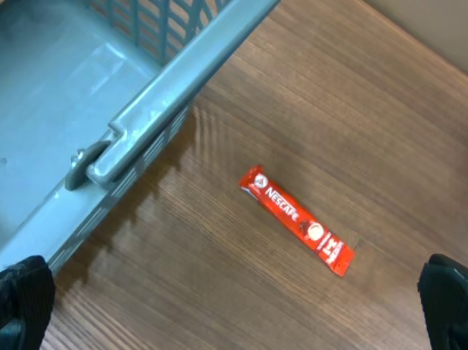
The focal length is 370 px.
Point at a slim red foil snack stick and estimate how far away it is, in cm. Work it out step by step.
Pixel: (335, 253)
Edges: (247, 172), (348, 265)
Span in pixels = sqrt((348 - 247)^2 + (265 - 172)^2) = 137 px
Actual span ≈ 15.5 cm
Distance = focal length * actual span / span in pixels = 370 * 15.5 / 137 = 41.9 cm
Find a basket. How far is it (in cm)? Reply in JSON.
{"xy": [53, 40], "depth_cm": 40.3}
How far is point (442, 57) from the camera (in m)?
0.516
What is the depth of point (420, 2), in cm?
47.1
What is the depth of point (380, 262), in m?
0.430
